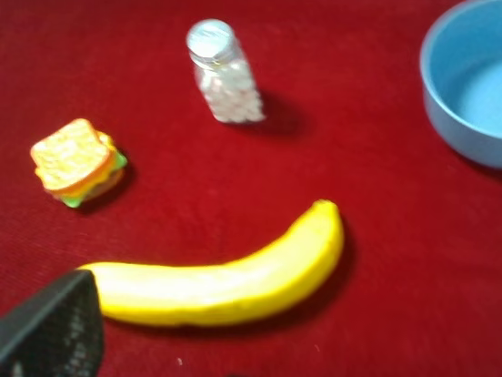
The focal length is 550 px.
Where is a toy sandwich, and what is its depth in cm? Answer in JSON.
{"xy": [79, 162], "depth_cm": 40.0}
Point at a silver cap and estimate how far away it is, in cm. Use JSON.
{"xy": [211, 41], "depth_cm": 36.2}
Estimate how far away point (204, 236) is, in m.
0.388
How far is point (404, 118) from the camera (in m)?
0.409
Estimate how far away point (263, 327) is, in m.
0.352
